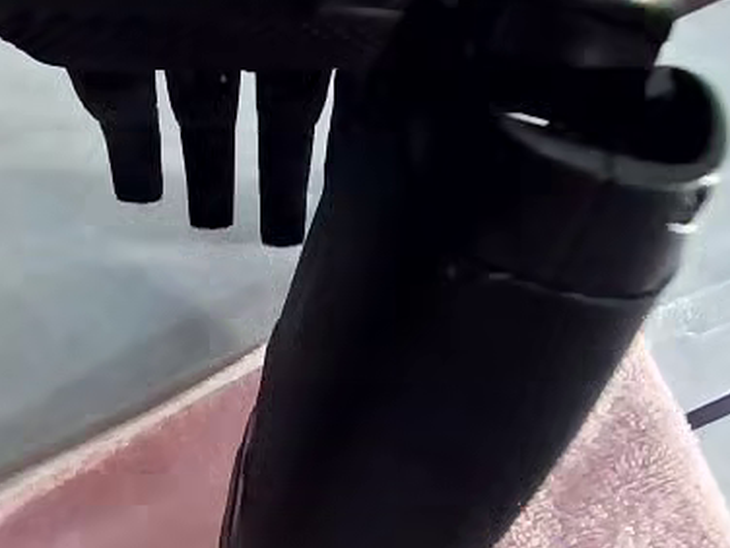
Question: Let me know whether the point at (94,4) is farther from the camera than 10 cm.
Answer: no

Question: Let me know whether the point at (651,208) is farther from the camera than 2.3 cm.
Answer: yes

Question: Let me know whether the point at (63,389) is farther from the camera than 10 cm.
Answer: yes

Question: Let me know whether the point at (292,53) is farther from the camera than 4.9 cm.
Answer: yes

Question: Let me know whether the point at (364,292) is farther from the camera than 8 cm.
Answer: no

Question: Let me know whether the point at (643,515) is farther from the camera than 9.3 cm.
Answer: yes

